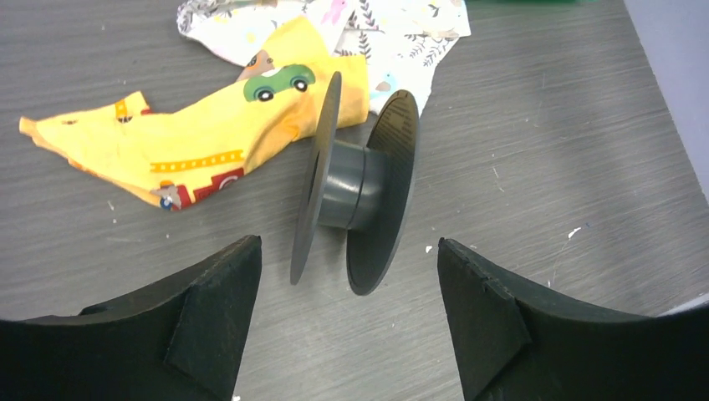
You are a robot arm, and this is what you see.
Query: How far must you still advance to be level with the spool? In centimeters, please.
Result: 12.8cm
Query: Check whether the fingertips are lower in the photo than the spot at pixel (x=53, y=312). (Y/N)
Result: N
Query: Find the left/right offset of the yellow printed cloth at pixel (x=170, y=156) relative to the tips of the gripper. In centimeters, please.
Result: left 19.4cm
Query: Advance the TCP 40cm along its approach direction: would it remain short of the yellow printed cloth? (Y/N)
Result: N
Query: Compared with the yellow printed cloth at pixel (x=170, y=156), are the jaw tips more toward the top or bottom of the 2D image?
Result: bottom
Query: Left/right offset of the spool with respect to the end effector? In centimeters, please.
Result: right 0.6cm
